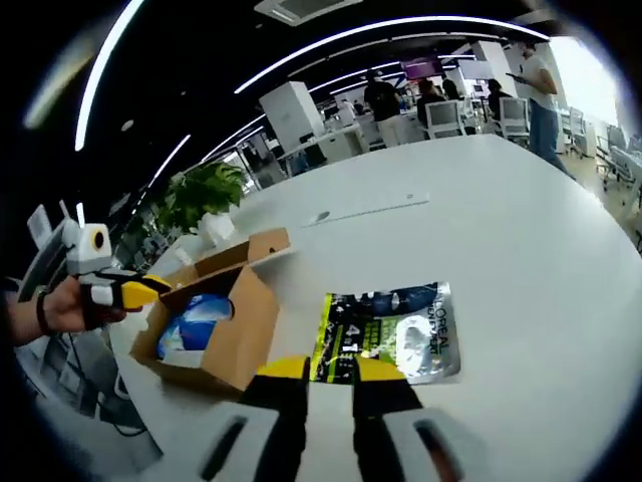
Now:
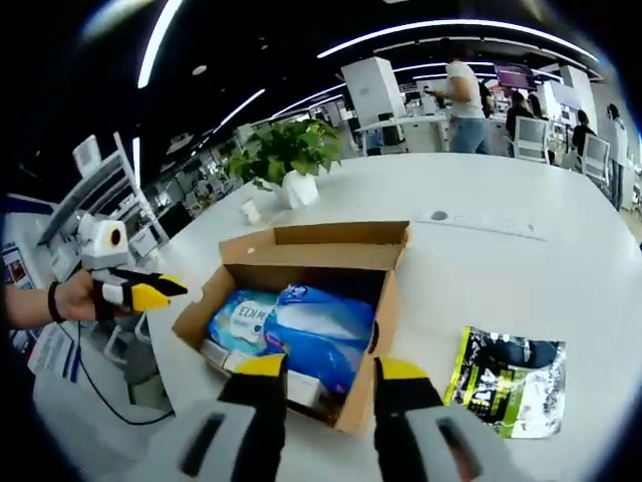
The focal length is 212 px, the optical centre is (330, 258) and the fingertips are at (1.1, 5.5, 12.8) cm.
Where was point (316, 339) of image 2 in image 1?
[204, 325]
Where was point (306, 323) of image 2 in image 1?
[200, 317]
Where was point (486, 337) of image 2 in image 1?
[349, 299]
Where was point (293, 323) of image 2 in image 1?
[193, 319]
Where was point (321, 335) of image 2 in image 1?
[208, 321]
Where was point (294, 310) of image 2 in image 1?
[194, 311]
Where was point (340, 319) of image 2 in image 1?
[220, 308]
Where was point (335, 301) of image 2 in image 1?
[218, 298]
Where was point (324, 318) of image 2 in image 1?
[211, 310]
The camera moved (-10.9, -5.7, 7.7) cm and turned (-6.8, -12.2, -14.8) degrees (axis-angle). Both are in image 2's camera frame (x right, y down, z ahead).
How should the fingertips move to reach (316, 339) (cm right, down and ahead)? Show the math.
Match in image 1: (204, 325)
Lens distortion: large, but it has little effect on this depth
Corrected for the turn = (204, 325) rotated by (6.8, 12.2, 14.8) degrees = (252, 269)
Shift in y = 269 - 339 = -70 px
Pixels from centre = 269 - 258 = 11 px
Depth = (focal length * move down - pixels from centre * move ahead) / shift = (212 * (-5.7) - 11 * 7.7) / (-70) = (-1208.4 - 84.7) / (-70) = -1293.1 / (-70) = 18.5 cm
Right of the camera ≈ -1.3 cm
Down from the camera ≈ 7.5 cm
Offset = (right, down, depth) - fingertips = (-1.3, 7.5, 18.5) - (1.1, 5.5, 12.8) = (-2.4, 2.0, 5.7) cm
Would closing now pinch that exact spot? no
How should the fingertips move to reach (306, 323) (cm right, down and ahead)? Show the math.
Match in image 1: (200, 317)
Lens distortion: large, but it has little effect on this depth
Corrected for the turn = (200, 317) rotated by (6.8, 12.2, 14.8) degrees = (251, 261)
Shift in y = 261 - 323 = -62 px
Pixels from centre = 261 - 258 = 3 px
Depth = (focal length * move down - pixels from centre * move ahead) / shift = (212 * (-5.7) - 3 * 7.7) / (-62) = (-1208.4 - 23.1) / (-62) = -1231.5 / (-62) = 19.9 cm
Right of the camera ≈ -2.3 cm
Down from the camera ≈ 6.3 cm
Offset = (right, down, depth) - fingertips = (-2.3, 6.3, 19.9) - (1.1, 5.5, 12.8) = (-3.4, 0.8, 7.1) cm
Would closing now pinch that exact spot? no
